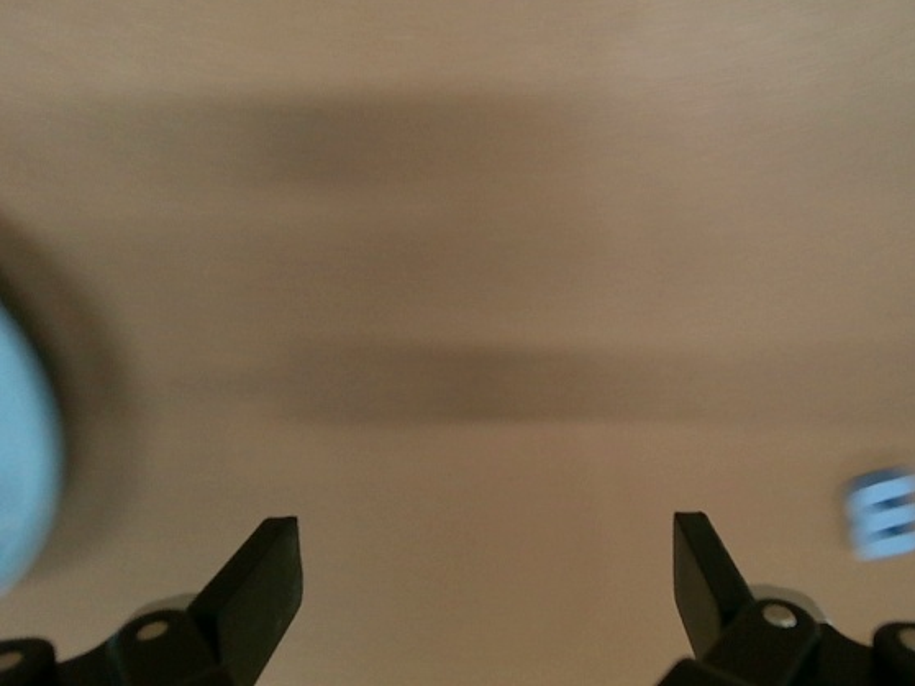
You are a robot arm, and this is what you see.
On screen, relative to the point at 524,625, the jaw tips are higher.
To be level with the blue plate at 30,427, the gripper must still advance 8 centimeters.
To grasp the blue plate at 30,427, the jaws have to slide left.
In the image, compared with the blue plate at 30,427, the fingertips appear lower.
